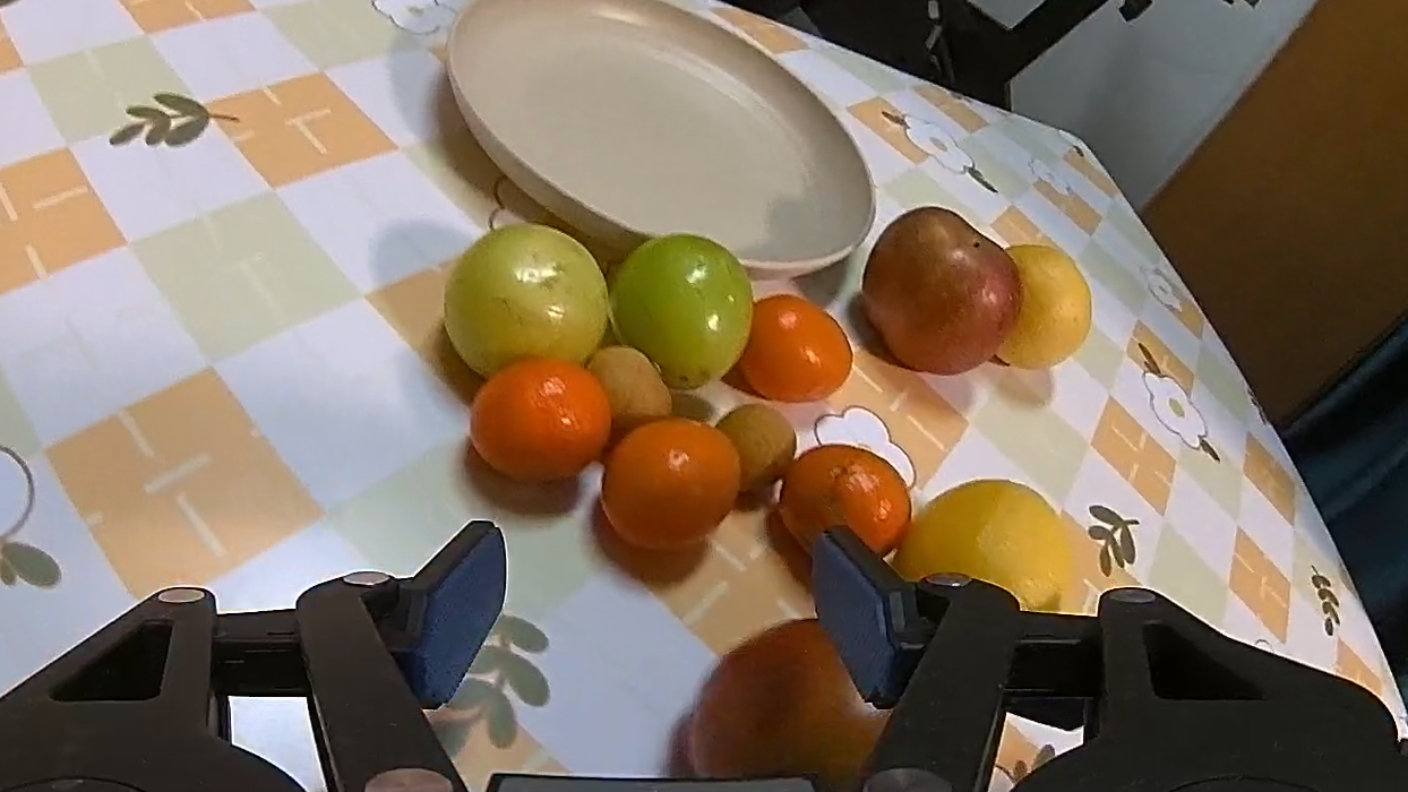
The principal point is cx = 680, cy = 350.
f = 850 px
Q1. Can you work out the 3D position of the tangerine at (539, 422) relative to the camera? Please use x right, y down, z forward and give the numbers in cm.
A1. [-3.0, 2.0, 21.4]

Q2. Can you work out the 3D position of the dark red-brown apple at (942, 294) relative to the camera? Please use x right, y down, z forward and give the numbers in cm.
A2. [10.8, -1.8, 30.7]

